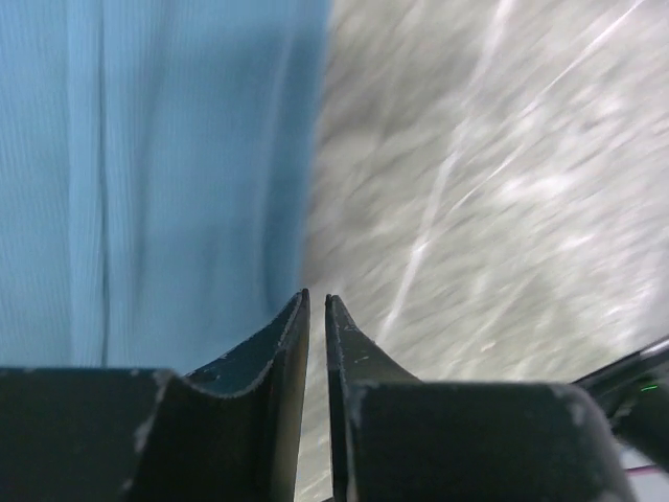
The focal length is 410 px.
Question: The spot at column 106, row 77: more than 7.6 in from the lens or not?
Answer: No

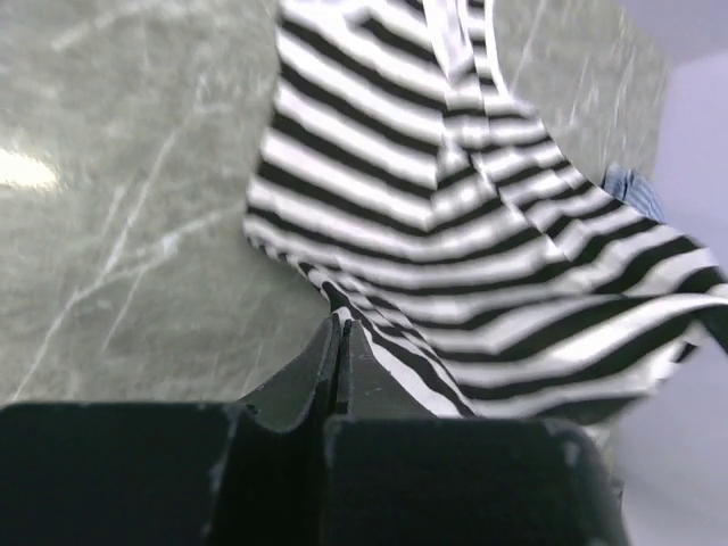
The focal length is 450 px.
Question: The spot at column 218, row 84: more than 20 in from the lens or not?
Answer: No

